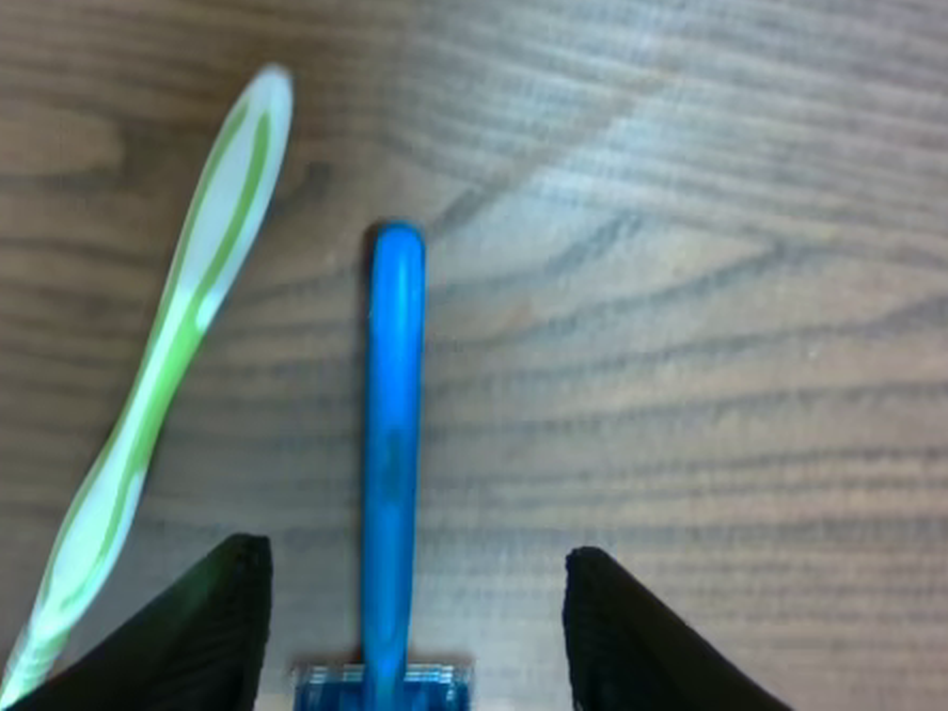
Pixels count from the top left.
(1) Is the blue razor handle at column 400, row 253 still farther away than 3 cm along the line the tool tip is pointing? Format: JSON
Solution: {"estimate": true}
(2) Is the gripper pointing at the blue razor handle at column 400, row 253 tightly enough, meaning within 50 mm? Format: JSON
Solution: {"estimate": true}
